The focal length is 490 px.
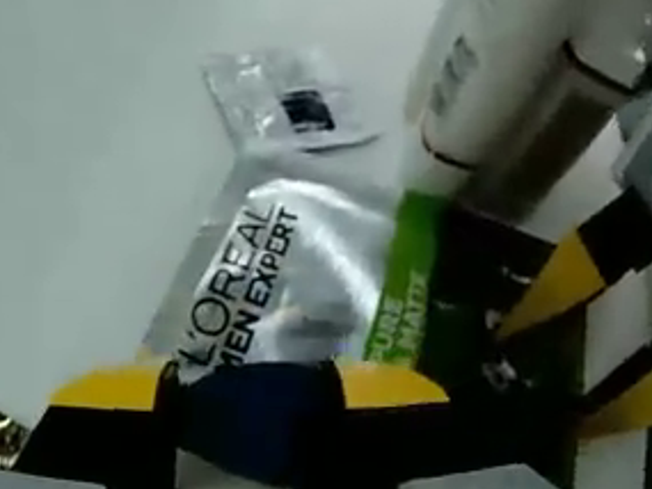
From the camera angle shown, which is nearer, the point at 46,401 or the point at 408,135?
the point at 46,401

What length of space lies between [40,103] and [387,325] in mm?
163

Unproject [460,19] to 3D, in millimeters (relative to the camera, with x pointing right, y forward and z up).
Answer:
(48, 147, 73)

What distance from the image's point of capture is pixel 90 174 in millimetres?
162

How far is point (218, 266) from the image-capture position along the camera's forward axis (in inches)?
6.21

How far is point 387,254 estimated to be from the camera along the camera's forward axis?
174 millimetres

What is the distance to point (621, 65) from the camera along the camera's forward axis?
129 mm

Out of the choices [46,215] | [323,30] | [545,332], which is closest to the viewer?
[46,215]

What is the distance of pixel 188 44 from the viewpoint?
0.211 meters

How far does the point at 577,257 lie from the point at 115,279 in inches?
5.74

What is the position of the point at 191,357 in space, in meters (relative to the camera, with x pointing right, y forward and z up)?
(-0.039, 0.140, -0.035)

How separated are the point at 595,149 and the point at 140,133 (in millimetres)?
248

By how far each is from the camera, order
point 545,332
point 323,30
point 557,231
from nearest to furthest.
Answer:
point 545,332, point 557,231, point 323,30

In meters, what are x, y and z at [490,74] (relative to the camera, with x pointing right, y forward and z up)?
(0.051, 0.134, 0.048)

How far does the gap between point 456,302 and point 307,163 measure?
0.078 meters

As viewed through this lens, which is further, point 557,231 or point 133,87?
point 557,231

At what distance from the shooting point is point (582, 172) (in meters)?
0.238

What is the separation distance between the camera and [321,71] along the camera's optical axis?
8.74 inches

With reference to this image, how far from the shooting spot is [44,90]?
17.5 centimetres

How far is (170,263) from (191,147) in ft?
0.170

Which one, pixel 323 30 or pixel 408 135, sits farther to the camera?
pixel 323 30

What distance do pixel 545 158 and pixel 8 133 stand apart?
0.210m

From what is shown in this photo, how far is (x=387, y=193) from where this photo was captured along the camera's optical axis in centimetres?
19.0
